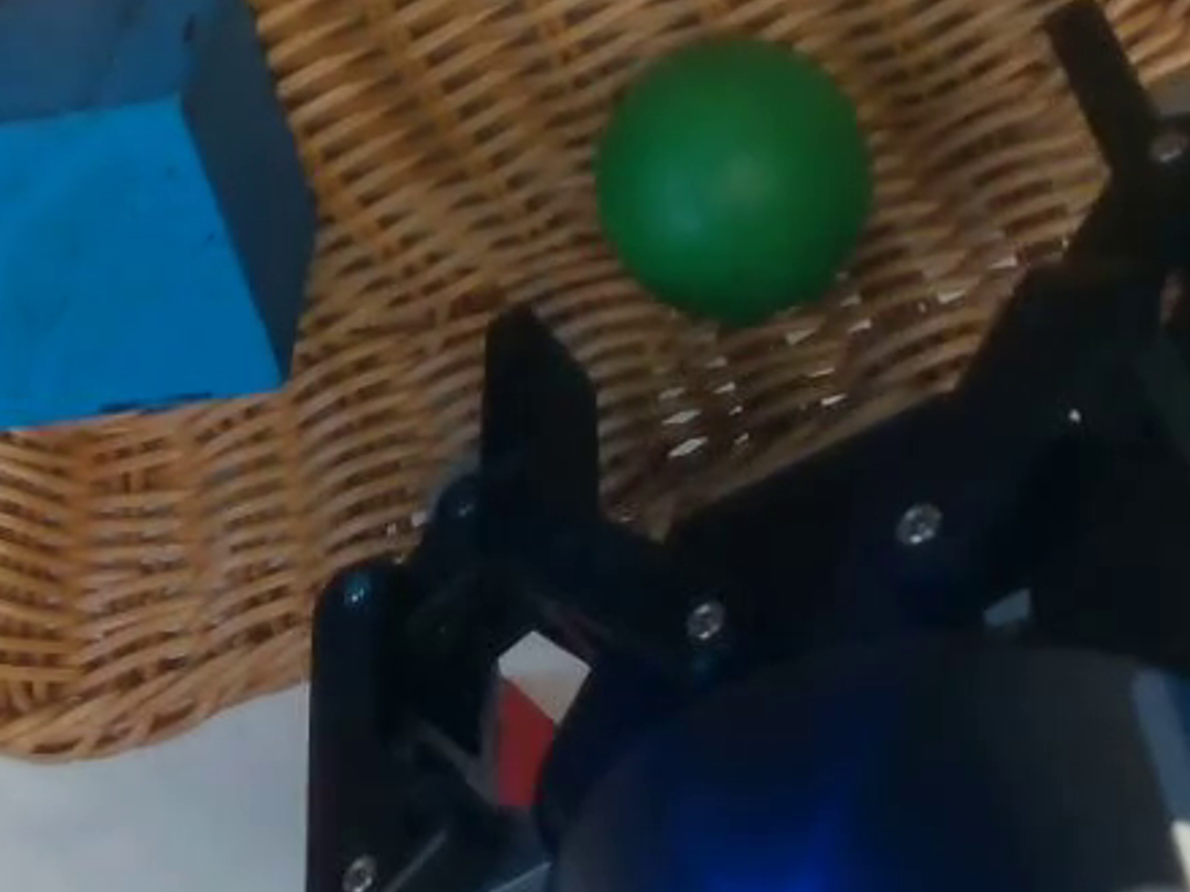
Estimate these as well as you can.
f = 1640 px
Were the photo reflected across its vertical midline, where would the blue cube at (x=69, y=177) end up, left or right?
right
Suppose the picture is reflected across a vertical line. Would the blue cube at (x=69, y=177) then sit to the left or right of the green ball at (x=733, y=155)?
right
